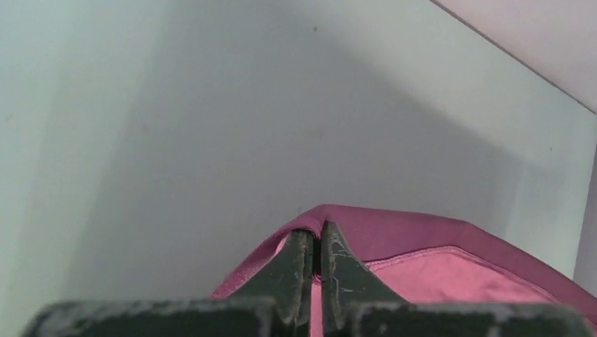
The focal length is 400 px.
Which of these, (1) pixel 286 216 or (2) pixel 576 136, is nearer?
(1) pixel 286 216

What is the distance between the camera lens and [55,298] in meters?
0.27

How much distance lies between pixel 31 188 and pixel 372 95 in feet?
0.95

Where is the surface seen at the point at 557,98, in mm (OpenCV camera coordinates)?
(396, -108, 581)

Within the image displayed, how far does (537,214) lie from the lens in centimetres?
57.4

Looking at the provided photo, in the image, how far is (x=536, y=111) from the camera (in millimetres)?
552

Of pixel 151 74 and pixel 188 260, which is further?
pixel 188 260

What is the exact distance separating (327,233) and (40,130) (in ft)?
0.73

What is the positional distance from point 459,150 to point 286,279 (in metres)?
0.43

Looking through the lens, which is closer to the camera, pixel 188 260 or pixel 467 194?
pixel 188 260

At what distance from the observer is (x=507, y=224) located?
532 mm

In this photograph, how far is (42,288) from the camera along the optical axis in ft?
0.86

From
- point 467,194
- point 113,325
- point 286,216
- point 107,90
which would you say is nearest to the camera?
point 113,325

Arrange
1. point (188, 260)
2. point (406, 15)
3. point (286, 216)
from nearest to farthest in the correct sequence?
1. point (188, 260)
2. point (286, 216)
3. point (406, 15)

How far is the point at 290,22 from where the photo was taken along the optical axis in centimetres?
34.2

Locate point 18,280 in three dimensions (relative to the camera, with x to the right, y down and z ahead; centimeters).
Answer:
(-17.5, 7.0, 25.6)

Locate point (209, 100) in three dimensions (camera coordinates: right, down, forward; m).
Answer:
(-0.068, -0.052, 0.311)

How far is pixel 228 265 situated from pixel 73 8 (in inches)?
8.25

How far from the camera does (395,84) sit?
40.8 cm

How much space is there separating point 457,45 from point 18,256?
0.46 m

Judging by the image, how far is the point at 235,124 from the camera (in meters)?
0.32

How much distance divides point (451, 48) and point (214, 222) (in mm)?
329

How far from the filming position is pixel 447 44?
0.45 meters
